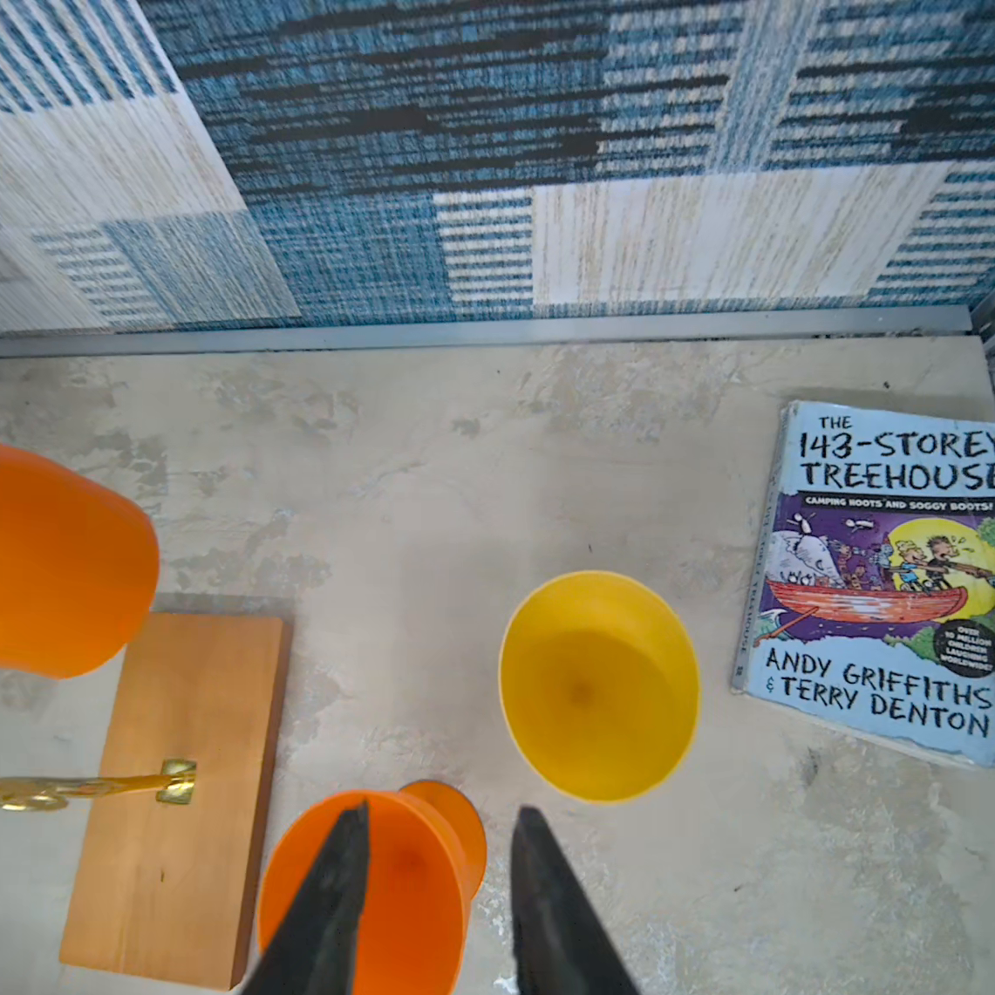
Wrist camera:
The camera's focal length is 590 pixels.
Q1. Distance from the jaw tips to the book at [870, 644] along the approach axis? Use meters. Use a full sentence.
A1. Looking down the gripper's axis, the fingertips are behind the book by 0.222 meters.

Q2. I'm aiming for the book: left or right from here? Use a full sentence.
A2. In this image, the book sits on the gripper's right.

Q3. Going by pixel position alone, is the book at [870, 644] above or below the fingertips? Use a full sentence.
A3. In the camera image, the book at [870, 644] is above the fingertips.

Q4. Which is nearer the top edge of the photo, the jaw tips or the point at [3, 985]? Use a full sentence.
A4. The jaw tips are nearer the top of the photo than the point at [3, 985].

